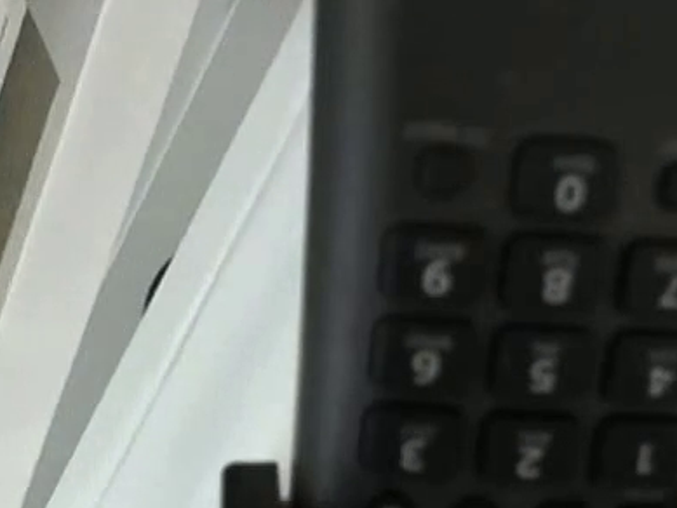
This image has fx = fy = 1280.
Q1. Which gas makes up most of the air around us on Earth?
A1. Nitrogen

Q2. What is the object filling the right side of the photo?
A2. It is a device with a number keypad, seen upside down, that looks like a remote control.

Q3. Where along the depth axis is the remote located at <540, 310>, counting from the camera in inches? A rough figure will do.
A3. 5 inches

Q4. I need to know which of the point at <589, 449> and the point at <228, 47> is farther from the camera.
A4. the point at <228, 47>

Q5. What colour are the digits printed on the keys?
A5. Light grey or white

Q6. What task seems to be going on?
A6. Possibly handling a keypad device

